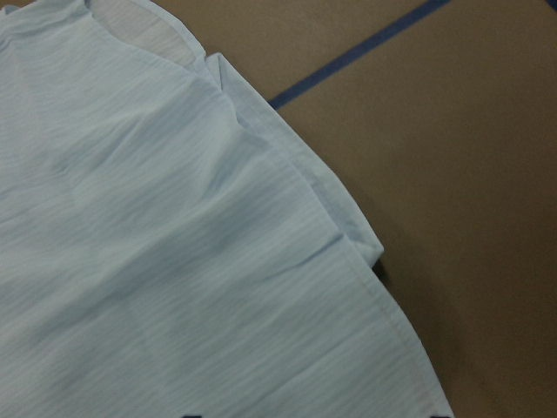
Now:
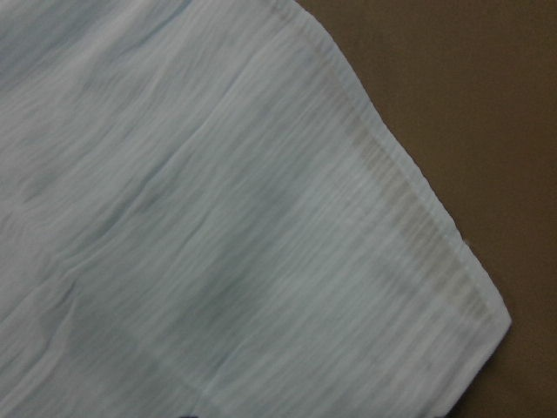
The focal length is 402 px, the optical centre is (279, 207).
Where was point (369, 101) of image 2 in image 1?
[437, 389]
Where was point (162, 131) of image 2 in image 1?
[274, 364]
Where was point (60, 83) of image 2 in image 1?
[201, 293]
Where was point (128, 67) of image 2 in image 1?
[254, 296]
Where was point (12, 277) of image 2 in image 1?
out of view
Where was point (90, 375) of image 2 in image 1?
out of view
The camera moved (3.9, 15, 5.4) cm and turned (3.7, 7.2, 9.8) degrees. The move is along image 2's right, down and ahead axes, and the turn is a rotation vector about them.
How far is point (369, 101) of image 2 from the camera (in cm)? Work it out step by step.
In image 1: (437, 389)
Lens distortion: small
Corrected for the turn = (437, 389) rotated by (-3.7, -7.2, -9.8) degrees = (415, 387)
Parallax in y = 387 − 101 = 286 px
Pixels from centre = 387 − 207 = 180 px
Depth = (focal length × move down − pixels from centre × move ahead) ÷ parallax = (402 × 15 − 180 × 5.4) ÷ 286 = (6030 − 972) ÷ 286 = 5058 ÷ 286 = 17.7 cm
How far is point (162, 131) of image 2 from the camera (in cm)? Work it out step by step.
In image 1: (274, 364)
Lens distortion: small
Corrected for the turn = (274, 364) rotated by (-3.7, -7.2, -9.8) degrees = (253, 398)
Parallax in y = 398 − 131 = 267 px
Pixels from centre = 398 − 207 = 191 px
Depth = (focal length × move down − pixels from centre × move ahead) ÷ parallax = (402 × 15 − 191 × 5.4) ÷ 267 = (6030 − 1031.4) ÷ 267 = 4998.6 ÷ 267 = 18.7 cm
